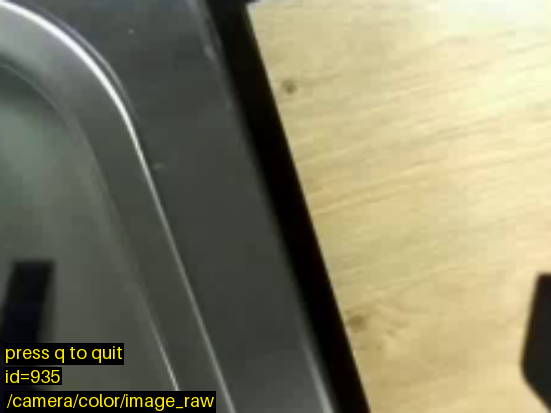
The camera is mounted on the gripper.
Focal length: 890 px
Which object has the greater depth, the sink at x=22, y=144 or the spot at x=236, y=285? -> The sink at x=22, y=144
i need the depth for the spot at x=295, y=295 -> Roughly 17.4 inches
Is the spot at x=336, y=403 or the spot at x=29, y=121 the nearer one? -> The spot at x=336, y=403
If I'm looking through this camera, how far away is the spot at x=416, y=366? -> Roughly 17.9 inches
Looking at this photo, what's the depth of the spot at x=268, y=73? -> Roughly 16.2 inches
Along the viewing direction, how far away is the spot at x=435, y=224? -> Roughly 17.2 inches
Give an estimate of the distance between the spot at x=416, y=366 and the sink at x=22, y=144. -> Roughly 11.0 inches
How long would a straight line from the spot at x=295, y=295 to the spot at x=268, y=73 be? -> Roughly 4.3 inches
